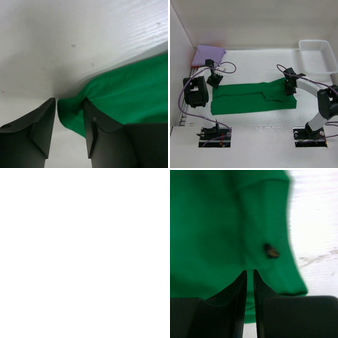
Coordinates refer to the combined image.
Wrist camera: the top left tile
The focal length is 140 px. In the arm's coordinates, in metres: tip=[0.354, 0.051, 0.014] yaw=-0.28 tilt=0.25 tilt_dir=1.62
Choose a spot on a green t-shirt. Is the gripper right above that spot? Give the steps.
Green t-shirt: pixel (145, 88)
Spot straight below the gripper: (68, 100)
Gap right in the picture ≈ 0.074 m
Gap up in the picture ≈ 0.023 m
Picture right, in the arm's axes = (cos(yaw), sin(yaw)) = (cos(-0.28), sin(-0.28)) = (0.961, -0.276)
Picture up, in the arm's axes = (-sin(yaw), cos(yaw)) = (0.276, 0.961)
Move = gap right × picture right + gap up × picture up = 0.074 × (0.961, -0.276) + 0.023 × (0.276, 0.961) = (0.077, 0.002) m
New position = tip + move = (0.354, 0.051) + (0.077, 0.002) = (0.431, 0.053) m
Length of the move = √(0.077² + 0.002²) = 0.077 m
Lined up (within 0.02 m)? 0.077 ≥ 0.02, so no
